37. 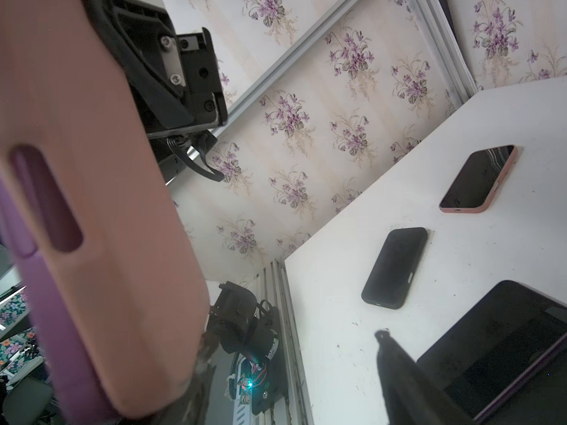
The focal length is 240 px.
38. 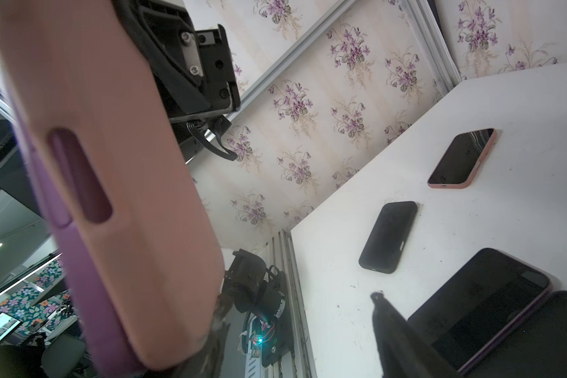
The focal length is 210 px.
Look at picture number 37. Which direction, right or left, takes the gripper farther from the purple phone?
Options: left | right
left
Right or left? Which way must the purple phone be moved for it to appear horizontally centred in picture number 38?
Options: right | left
left
